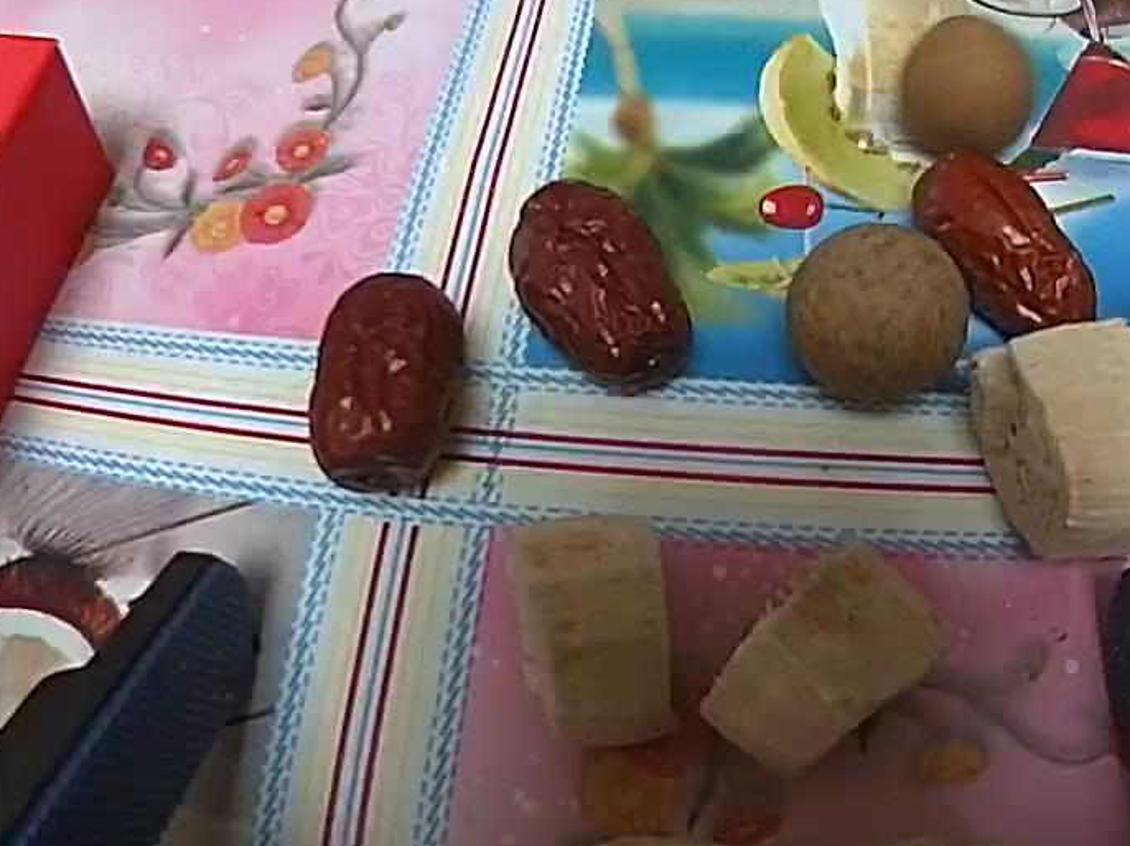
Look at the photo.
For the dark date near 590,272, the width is 0.7in.
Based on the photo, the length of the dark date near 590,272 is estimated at 1.2in.
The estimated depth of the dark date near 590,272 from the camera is 4.9in.
